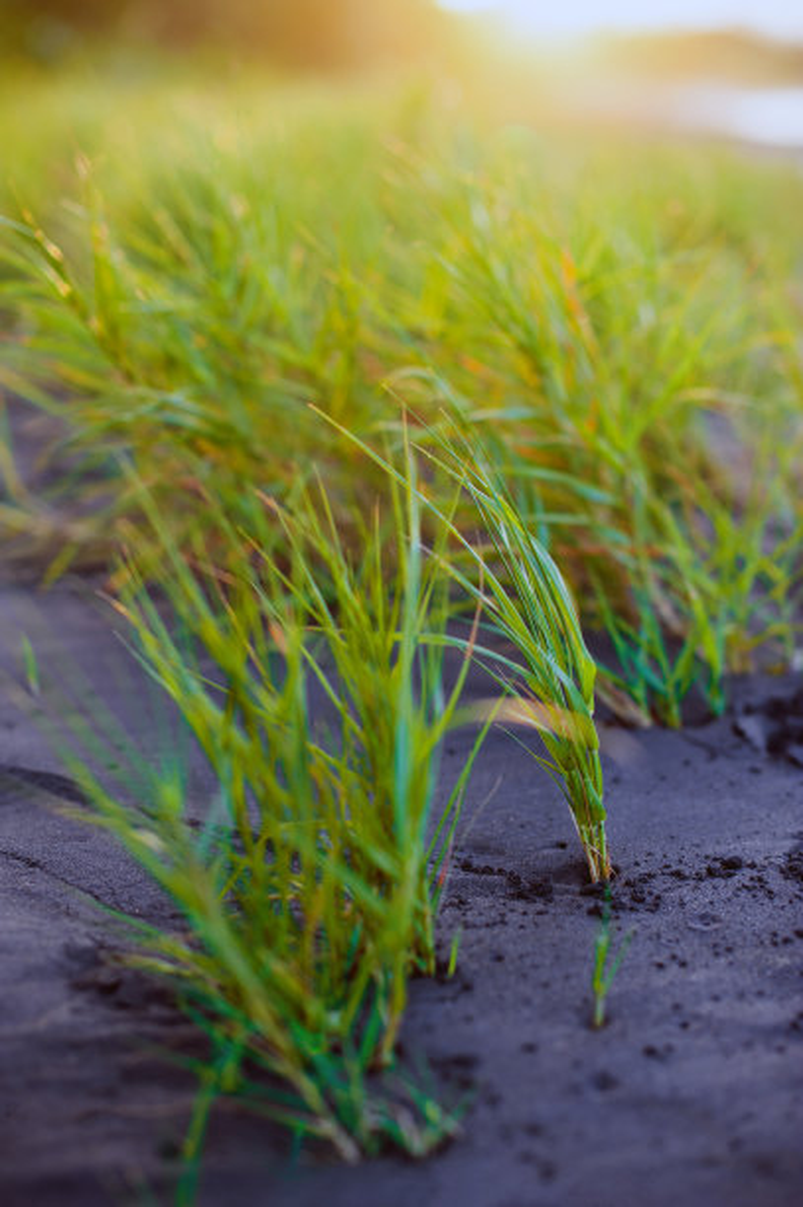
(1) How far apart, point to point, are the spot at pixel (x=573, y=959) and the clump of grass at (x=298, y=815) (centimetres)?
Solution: 15.7 centimetres
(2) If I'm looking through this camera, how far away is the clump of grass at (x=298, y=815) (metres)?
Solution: 0.777 metres
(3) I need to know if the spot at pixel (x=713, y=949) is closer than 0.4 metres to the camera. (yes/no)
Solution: no
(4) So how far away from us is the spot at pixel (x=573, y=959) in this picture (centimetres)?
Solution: 81.0 centimetres
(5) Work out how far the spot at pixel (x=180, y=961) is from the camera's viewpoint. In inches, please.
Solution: 30.9 inches
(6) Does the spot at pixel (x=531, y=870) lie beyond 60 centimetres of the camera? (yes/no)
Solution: yes
